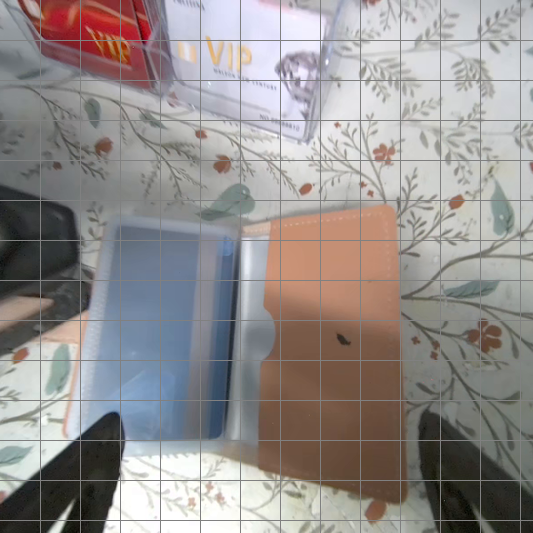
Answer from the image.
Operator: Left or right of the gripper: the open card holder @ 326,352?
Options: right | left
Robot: right
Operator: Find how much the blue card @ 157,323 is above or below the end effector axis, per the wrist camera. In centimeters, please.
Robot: up by 0.6 cm
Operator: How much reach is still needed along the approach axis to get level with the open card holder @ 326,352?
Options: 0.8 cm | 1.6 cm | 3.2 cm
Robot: 3.2 cm
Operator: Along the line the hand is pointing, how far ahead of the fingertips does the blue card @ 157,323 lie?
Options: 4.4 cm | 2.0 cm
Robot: 4.4 cm
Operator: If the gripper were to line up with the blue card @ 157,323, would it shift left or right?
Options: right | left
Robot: left
